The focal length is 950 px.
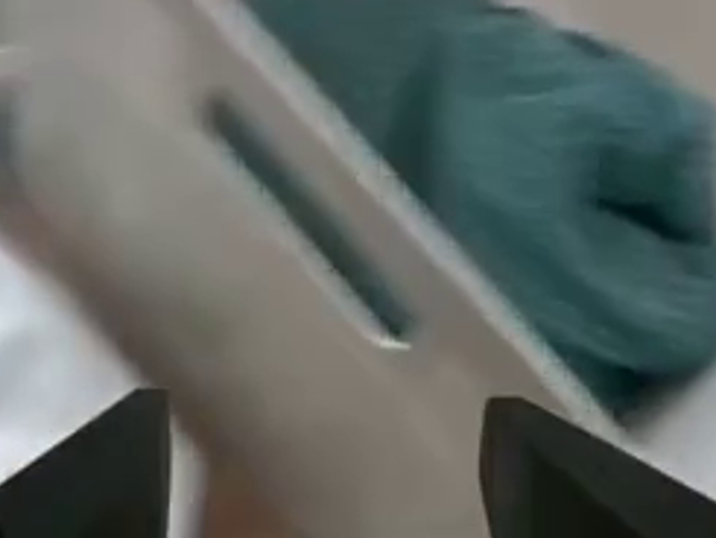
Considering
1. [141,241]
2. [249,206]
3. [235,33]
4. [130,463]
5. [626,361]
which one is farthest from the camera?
[626,361]

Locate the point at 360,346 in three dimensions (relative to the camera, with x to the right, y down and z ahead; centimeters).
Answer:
(0.0, 2.1, 25.4)

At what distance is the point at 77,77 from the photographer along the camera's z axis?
28.6cm

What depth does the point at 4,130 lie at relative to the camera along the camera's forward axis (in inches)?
15.50

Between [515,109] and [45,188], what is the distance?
0.609 ft

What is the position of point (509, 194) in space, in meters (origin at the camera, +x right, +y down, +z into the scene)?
(0.053, -0.027, 0.349)

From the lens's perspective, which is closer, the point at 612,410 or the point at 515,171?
the point at 515,171

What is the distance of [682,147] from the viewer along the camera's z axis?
38.1 centimetres

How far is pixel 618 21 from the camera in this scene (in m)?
0.564

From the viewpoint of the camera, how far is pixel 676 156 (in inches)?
15.05

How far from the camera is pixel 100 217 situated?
1.133 ft

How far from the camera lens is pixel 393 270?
0.222 m

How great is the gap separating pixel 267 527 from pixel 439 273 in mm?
214

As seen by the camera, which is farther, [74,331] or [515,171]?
[515,171]

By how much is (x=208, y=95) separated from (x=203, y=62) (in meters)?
0.013

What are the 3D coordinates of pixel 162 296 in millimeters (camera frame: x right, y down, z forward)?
(-74, 10, 347)

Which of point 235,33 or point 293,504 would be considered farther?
point 293,504

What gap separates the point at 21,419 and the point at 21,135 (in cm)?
16.4

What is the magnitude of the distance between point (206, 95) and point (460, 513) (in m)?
0.136

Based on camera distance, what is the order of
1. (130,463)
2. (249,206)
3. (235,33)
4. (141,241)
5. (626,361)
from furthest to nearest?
(626,361)
(141,241)
(249,206)
(235,33)
(130,463)

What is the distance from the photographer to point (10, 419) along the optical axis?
0.739 feet

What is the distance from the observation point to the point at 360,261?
25.1 cm

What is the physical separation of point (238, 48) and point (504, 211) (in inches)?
6.30
